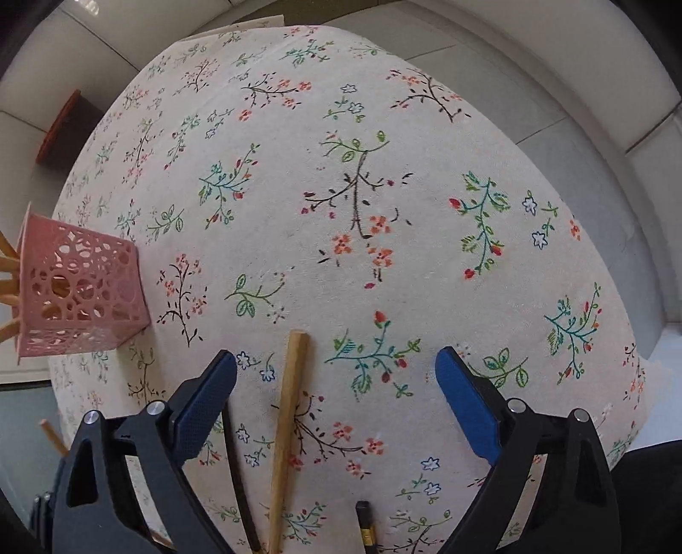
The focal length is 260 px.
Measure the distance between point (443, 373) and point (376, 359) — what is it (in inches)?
1.24

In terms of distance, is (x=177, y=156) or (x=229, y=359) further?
(x=177, y=156)

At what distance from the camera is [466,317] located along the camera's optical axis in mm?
109

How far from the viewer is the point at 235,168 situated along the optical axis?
0.465 ft

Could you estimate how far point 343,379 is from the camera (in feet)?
0.387

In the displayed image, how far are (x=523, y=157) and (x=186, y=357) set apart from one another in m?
0.230

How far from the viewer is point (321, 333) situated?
4.81 inches

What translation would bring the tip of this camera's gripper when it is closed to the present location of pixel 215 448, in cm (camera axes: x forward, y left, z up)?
(0.0, 7.8, -6.9)

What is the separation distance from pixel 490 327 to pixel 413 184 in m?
0.077

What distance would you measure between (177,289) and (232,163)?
0.085 meters

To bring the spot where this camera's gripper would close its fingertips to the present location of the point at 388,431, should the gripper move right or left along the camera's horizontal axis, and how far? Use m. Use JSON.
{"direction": "right", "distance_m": 0.024}

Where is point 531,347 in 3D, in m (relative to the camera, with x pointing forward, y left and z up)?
(0.100, -0.095, -0.032)

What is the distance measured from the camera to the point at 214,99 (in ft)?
0.515

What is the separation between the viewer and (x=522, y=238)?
0.105m

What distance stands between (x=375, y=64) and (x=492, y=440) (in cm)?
20.8

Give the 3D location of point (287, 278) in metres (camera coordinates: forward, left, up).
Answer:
(0.128, 0.024, 0.002)

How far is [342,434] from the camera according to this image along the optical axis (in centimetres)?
11.5

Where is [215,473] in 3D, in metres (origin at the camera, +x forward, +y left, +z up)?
(0.128, 0.082, -0.129)

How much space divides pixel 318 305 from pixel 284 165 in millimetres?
79

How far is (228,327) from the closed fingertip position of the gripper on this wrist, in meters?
0.061

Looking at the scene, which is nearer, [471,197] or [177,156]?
[471,197]

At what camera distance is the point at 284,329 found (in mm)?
126

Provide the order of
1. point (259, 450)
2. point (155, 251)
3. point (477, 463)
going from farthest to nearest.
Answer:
point (155, 251), point (259, 450), point (477, 463)

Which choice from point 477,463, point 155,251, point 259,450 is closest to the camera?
point 477,463

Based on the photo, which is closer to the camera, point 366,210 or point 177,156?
point 366,210

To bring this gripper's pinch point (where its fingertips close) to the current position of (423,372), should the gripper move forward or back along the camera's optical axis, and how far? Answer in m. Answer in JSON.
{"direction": "back", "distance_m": 0.018}

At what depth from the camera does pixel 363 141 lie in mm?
126
